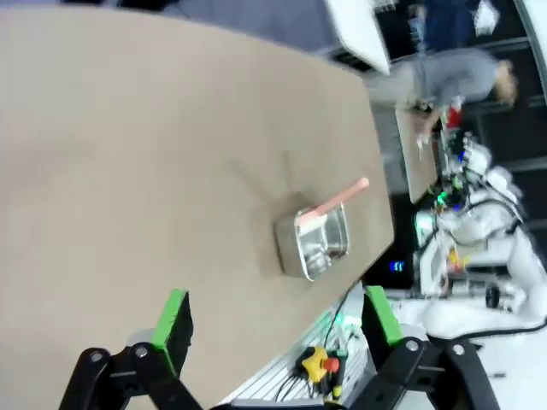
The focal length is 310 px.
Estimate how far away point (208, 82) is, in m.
0.456
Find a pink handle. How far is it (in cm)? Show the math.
Position in the image: (361, 184)
Opposite edges: (297, 224), (368, 180)
Apparent size = sqrt((368 - 297)^2 + (224 - 180)^2) = 84 px
Physical size: about 14.0 cm
Depth = focal length * physical size / apparent size = 310 * 14.0 / 84 = 51.7 cm
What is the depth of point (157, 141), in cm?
38.2
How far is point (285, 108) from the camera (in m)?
0.609
